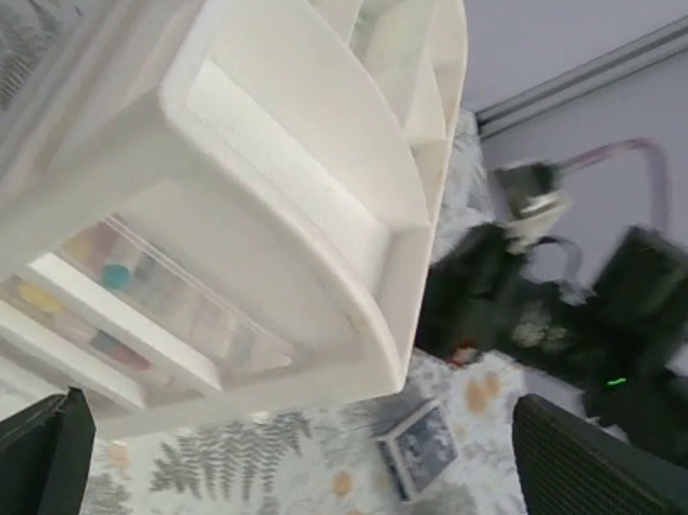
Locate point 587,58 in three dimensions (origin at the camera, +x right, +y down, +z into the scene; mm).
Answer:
(286, -234, 891)

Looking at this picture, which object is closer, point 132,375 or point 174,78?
point 174,78

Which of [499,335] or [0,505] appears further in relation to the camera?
[499,335]

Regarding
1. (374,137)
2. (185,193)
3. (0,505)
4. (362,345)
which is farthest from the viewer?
(374,137)

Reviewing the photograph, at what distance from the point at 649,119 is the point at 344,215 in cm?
64.1

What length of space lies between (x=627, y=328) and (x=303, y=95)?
0.282 meters

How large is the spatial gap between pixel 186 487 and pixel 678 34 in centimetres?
71.8

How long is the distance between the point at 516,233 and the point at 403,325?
187 mm

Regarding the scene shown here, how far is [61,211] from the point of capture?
0.257m

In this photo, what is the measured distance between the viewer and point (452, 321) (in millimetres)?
485

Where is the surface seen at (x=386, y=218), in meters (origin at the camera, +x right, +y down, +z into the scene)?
(0.021, -0.019, 0.372)

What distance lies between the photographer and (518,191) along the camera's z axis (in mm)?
509

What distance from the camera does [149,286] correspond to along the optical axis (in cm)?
30.0

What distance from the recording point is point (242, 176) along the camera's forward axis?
0.224 metres

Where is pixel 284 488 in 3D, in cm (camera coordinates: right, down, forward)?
(-4.6, 17.8, 54.7)

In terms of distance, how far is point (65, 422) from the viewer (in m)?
0.127

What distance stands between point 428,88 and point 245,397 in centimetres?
18.2

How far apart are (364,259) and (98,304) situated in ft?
0.413

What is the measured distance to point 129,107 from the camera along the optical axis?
22.1 cm

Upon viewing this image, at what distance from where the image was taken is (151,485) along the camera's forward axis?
18.18 inches

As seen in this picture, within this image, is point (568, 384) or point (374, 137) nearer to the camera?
point (374, 137)

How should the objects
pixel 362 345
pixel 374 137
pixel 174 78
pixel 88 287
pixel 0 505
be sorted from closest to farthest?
pixel 0 505 < pixel 174 78 < pixel 362 345 < pixel 88 287 < pixel 374 137

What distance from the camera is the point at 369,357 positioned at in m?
0.292
